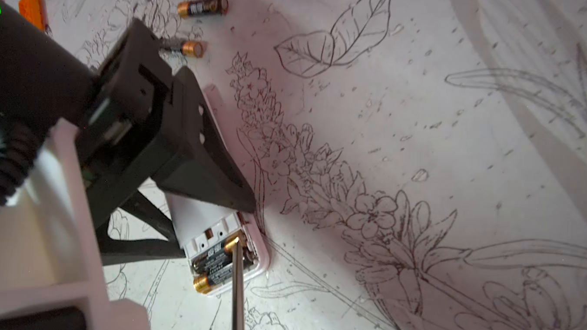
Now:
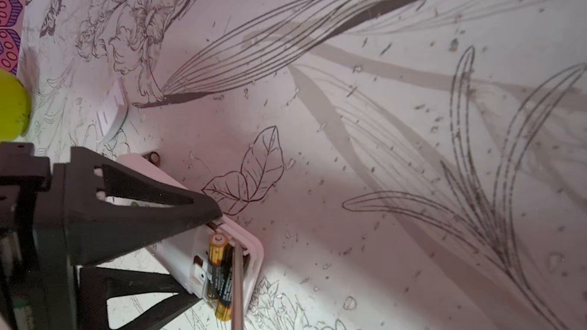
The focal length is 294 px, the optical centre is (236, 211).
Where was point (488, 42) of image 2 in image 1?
out of view
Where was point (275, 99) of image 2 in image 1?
out of view
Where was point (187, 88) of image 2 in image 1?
out of view
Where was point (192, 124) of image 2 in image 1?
out of view
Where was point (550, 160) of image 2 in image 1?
out of view
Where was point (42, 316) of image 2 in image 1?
moved
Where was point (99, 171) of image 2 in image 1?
moved
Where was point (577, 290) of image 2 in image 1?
out of view
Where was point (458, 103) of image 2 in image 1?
out of view
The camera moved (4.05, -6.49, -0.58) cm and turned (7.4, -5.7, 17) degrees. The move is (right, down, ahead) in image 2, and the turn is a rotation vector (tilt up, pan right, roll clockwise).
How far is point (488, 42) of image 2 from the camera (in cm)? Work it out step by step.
Match in image 1: out of view, so can't triangulate
Depth by eye ~ 10.6 cm
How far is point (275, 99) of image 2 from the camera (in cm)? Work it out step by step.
Match in image 1: out of view, so can't triangulate
Depth by eye ~ 16.4 cm
